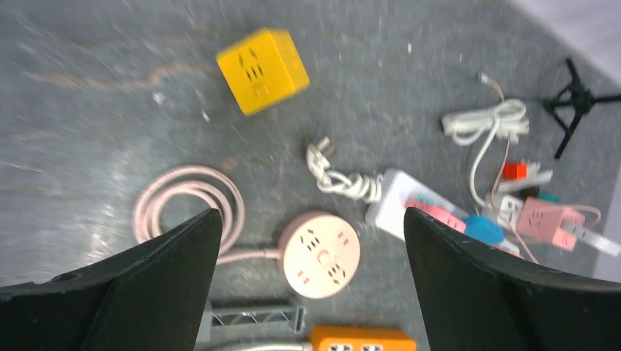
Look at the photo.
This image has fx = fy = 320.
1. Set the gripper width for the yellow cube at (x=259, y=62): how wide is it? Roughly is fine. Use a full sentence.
In reality, the yellow cube at (x=259, y=62) is 8 cm wide.
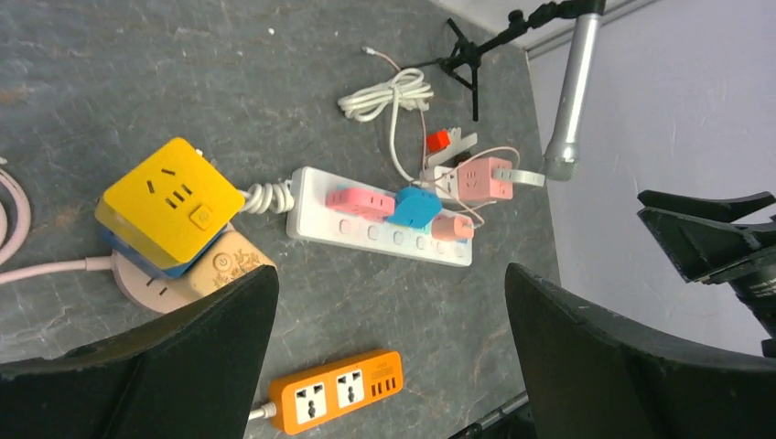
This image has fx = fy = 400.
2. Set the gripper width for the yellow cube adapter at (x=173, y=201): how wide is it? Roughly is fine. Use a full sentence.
In reality, the yellow cube adapter at (x=173, y=201) is 7 cm wide.
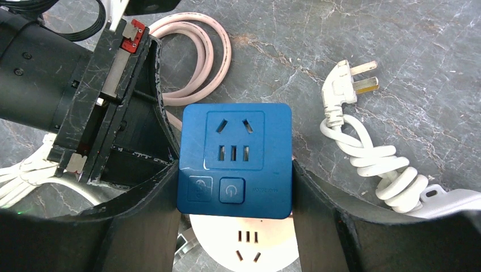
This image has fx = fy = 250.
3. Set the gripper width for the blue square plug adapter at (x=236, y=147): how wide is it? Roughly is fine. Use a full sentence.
In reality, the blue square plug adapter at (x=236, y=147) is 6 cm wide.
